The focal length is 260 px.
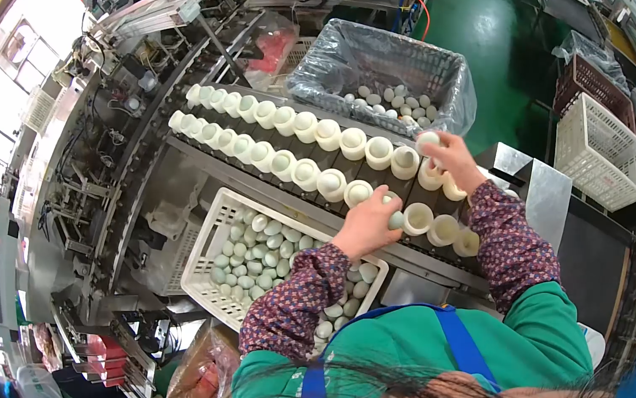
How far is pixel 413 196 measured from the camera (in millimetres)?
552

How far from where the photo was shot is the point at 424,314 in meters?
0.32

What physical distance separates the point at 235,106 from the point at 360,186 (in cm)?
41.9

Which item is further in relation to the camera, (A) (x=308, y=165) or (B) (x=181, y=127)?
(B) (x=181, y=127)

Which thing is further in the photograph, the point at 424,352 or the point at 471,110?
the point at 471,110

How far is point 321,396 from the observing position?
0.23 meters

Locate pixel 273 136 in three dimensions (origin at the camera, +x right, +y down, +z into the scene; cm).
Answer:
(-11.5, -16.0, 64.7)

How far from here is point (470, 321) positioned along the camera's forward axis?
267 mm

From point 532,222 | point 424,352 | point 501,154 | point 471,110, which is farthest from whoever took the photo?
point 471,110

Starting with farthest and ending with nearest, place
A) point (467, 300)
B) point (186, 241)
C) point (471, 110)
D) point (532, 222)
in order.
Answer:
point (186, 241) → point (471, 110) → point (467, 300) → point (532, 222)

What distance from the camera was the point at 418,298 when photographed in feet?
1.68

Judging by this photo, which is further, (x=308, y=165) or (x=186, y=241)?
(x=186, y=241)

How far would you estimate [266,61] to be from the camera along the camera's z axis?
1.33 m

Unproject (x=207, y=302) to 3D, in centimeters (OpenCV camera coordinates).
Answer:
(-30.0, 27.3, 60.8)

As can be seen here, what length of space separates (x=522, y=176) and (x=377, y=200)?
1.338ft

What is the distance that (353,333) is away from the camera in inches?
13.02

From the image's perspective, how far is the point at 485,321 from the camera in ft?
0.82

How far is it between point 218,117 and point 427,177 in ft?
2.01

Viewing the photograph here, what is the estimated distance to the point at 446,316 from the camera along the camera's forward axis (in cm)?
30.0

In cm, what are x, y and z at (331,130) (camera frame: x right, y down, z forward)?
(3.0, -15.4, 57.4)

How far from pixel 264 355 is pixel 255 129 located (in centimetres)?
55.6

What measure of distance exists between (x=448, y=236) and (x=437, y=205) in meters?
0.08

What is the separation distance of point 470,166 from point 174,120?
2.660 ft
